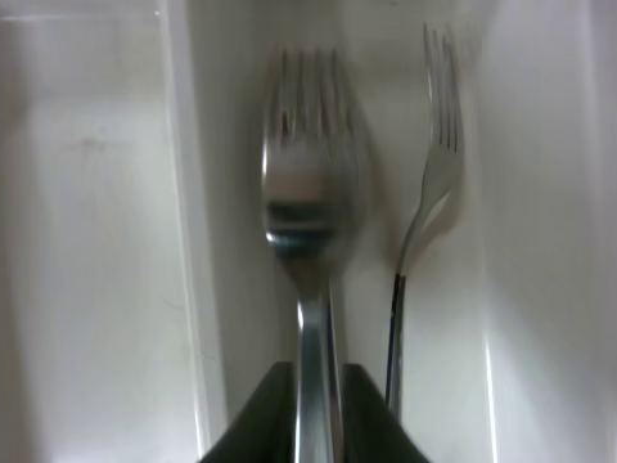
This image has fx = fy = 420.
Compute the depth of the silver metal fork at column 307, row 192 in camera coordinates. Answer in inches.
about 4.9in
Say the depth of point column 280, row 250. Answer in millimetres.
about 132mm
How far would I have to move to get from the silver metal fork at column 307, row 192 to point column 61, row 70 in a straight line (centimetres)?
about 9.6cm
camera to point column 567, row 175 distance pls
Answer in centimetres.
about 11.5cm
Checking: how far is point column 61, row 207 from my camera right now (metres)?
about 0.144m
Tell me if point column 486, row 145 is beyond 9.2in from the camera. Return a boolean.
false
